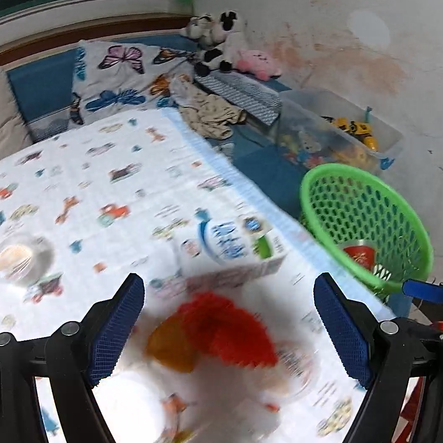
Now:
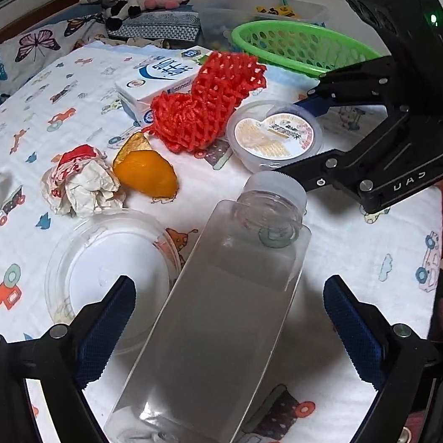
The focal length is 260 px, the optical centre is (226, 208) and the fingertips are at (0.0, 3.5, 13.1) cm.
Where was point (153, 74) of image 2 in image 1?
[210, 242]
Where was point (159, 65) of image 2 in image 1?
[220, 229]
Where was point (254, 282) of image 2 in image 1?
out of view
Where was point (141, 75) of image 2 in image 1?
[199, 235]
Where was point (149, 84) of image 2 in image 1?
[202, 259]
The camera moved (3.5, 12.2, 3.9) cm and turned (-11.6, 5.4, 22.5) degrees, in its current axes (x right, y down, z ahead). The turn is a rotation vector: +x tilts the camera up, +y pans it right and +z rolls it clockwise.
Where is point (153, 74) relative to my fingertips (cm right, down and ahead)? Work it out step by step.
Same point in image 1: (210, 242)
Lens distortion: too large to triangulate
Estimated depth ≈ 22.2 cm
Right of the camera ≈ -7.2 cm
Down from the camera ≈ -13.1 cm
From the fingertips = (right, down, depth) - fingertips = (-7.2, -13.1, 22.2) - (0.0, 3.5, 13.1) = (-7.2, -16.6, 9.1) cm
Is that point where the fingertips would close? no
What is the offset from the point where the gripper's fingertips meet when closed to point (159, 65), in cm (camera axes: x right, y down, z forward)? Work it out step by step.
Same point in image 1: (220, 229)
Lens distortion: too large to triangulate
Estimated depth ≈ 23.2 cm
Right of the camera ≈ -6.9 cm
Down from the camera ≈ -14.7 cm
From the fingertips = (right, down, depth) - fingertips = (-6.9, -14.7, 23.2) - (0.0, 3.5, 13.1) = (-6.9, -18.2, 10.1) cm
Is that point where the fingertips would close? no
